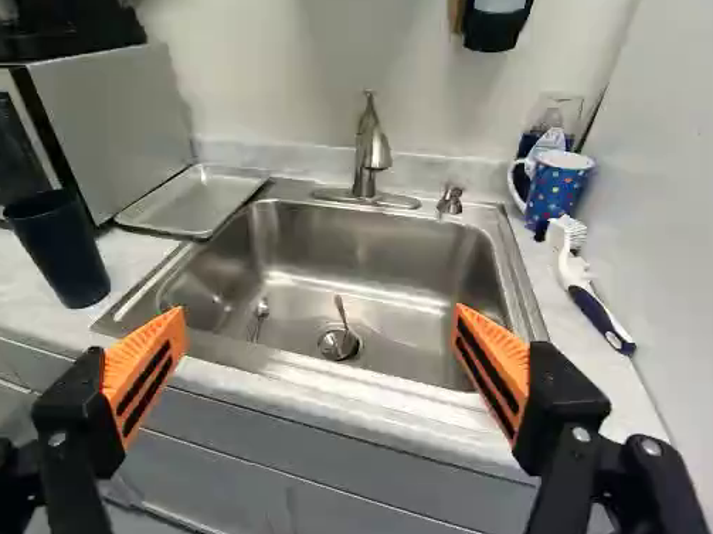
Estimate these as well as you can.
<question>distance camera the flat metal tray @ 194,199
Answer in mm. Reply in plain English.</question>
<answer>Looking through the camera, the flat metal tray @ 194,199 is about 819 mm away.</answer>
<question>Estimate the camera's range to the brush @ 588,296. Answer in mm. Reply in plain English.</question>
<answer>Relative to the camera, the brush @ 588,296 sits at a depth of 484 mm.</answer>
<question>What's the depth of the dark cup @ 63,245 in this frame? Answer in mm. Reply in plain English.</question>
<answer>Seen from the camera, the dark cup @ 63,245 lies at a depth of 461 mm.</answer>
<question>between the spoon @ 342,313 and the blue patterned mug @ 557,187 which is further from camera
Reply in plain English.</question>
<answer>Between the spoon @ 342,313 and the blue patterned mug @ 557,187, the greater distance from the camera belongs to the spoon.</answer>
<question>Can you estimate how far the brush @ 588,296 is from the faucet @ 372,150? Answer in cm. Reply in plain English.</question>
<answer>The straight-line distance between the faucet @ 372,150 and the brush @ 588,296 is 38.7 cm.</answer>
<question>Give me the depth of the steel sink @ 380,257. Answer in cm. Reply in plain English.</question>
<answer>The range from the camera to the steel sink @ 380,257 is 79.8 cm.</answer>
